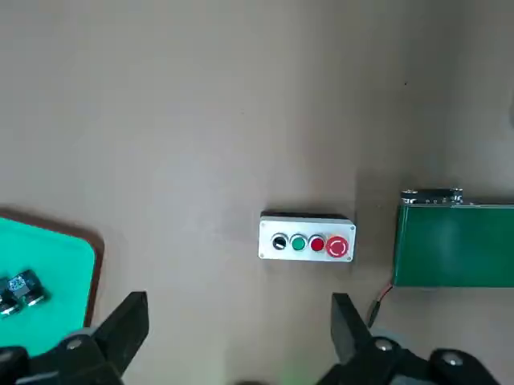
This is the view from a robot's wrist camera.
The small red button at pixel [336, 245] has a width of 0.037 meters.
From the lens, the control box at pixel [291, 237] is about 0.550 meters away.
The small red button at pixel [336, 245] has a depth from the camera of 0.539 meters.
